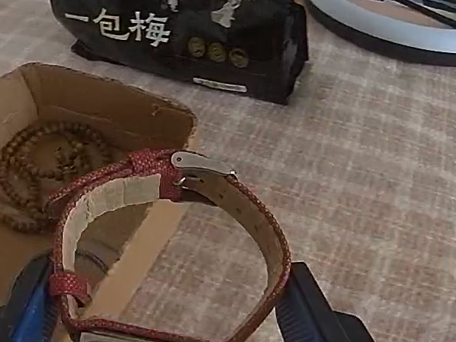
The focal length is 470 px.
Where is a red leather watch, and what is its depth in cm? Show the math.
Location: (148, 177)
Endpoints: (53, 265), (290, 265)
Size in pixels = 290 − 53 = 237 px
Real size ≈ 5.7 cm
Distance from the camera = focal length × real size / size in pixels = 470 × 5.7 / 237 = 11.3 cm
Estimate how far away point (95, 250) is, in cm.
30.1
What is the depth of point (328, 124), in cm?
36.4
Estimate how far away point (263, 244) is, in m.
0.115
